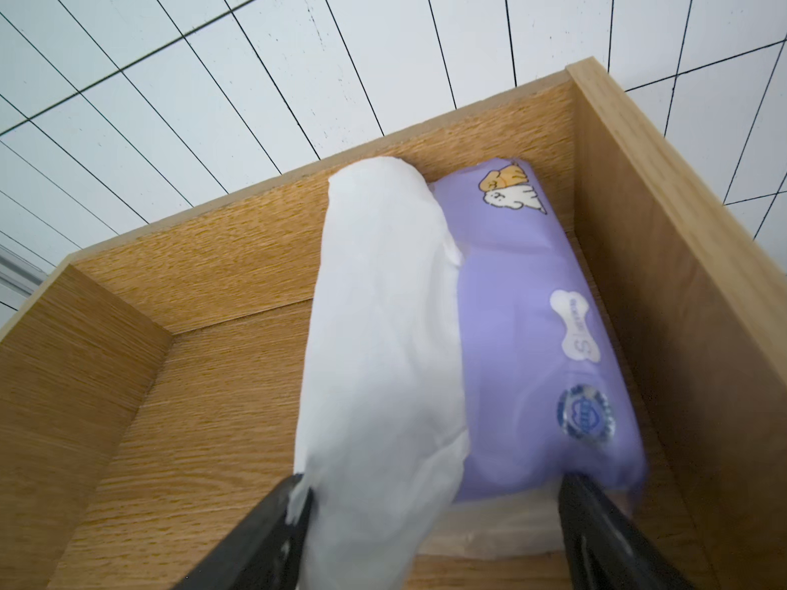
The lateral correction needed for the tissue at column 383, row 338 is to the left.
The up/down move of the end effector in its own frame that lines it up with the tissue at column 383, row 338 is 3.5 centimeters up.
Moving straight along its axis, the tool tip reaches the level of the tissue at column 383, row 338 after 2.1 centimeters.
